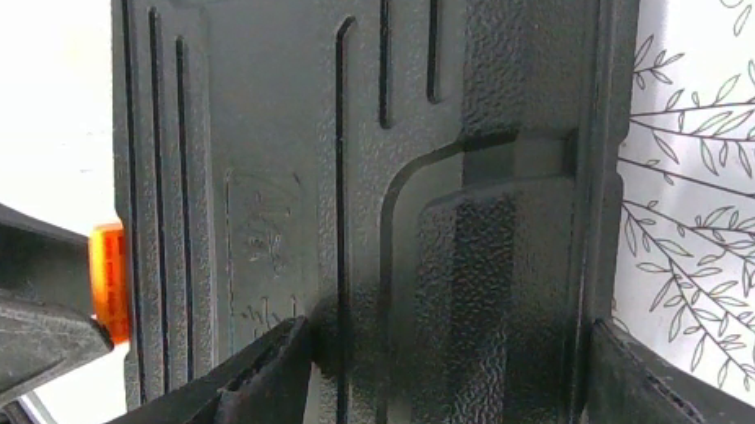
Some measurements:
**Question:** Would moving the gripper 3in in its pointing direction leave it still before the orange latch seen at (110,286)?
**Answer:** no

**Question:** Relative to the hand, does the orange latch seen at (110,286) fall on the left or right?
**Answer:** left

